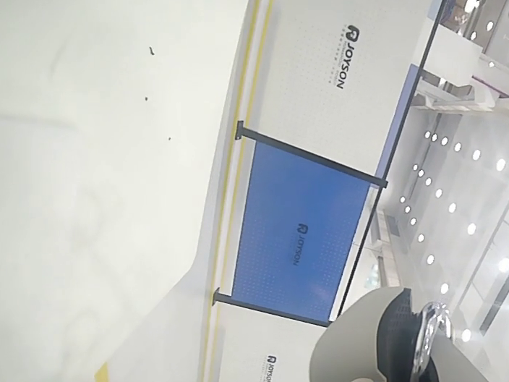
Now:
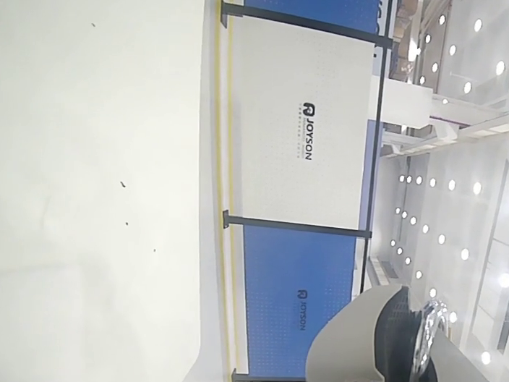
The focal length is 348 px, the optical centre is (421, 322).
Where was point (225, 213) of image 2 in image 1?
[240, 123]
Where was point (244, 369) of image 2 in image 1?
[228, 290]
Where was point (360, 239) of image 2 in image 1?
[374, 186]
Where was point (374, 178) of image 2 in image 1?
[402, 127]
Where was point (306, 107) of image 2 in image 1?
[350, 30]
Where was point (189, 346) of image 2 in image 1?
[182, 256]
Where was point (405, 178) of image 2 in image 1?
[430, 135]
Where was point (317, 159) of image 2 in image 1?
[348, 90]
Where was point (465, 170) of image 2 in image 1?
[493, 143]
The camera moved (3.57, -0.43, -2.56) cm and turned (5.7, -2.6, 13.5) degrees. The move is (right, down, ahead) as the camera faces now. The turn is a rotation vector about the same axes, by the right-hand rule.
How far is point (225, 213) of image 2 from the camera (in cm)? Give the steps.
Same point in image 1: (240, 123)
Lens distortion: too large to triangulate
Depth by eye ≈ 273.1 cm
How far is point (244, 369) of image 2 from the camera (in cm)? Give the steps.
Same point in image 1: (228, 290)
Lens distortion: small
Corrected for the turn = (228, 290) rotated by (-5.7, 2.6, -13.5) degrees = (250, 368)
Parallax in x = 250 - 244 = 6 px, too small to triangulate
Depth by eye ≈ 326.8 cm
